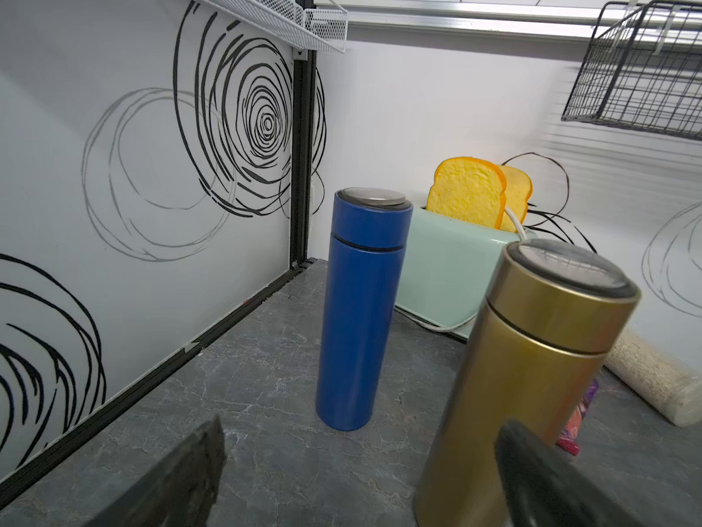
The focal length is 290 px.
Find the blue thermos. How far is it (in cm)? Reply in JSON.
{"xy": [363, 310], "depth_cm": 24.2}
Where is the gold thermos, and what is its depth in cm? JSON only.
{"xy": [519, 373], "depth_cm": 15.1}
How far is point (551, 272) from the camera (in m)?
0.139
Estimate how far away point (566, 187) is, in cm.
47.6
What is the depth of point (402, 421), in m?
0.322
